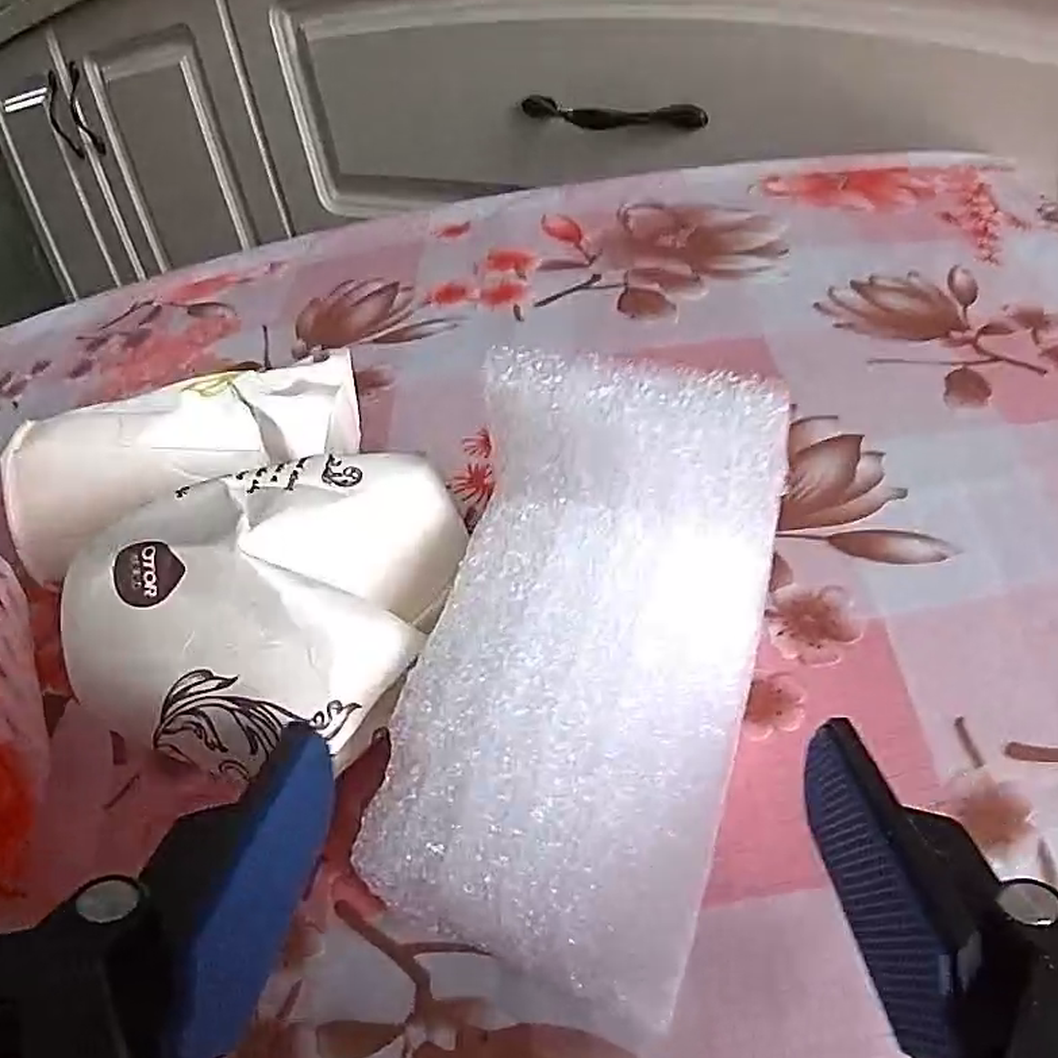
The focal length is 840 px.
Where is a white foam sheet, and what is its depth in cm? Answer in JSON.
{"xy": [543, 822], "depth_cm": 11.3}
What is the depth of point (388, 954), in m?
0.129
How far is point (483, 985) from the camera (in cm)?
12.3
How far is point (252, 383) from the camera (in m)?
0.179
